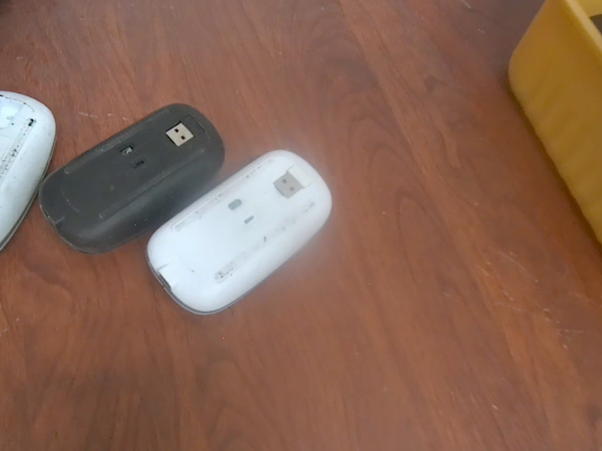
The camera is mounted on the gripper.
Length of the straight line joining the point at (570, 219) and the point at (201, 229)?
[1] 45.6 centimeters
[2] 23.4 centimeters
2
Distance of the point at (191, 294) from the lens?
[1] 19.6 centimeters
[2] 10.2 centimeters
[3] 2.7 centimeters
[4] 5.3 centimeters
1
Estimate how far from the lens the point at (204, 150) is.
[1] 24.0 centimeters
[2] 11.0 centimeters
1
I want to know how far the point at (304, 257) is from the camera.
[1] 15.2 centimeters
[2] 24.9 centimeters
2
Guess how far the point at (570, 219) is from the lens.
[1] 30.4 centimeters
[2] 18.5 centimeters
1
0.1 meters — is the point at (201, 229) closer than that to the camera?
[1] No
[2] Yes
1
